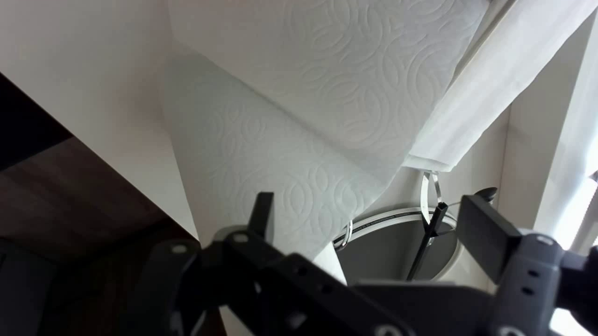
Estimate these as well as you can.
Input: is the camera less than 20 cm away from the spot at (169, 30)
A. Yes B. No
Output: B
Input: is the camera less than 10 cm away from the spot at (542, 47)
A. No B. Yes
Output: A
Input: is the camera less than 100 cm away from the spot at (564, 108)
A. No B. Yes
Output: B
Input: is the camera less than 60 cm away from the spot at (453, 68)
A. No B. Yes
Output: B
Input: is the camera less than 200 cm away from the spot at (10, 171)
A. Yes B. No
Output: A
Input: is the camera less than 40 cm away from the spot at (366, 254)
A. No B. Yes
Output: A
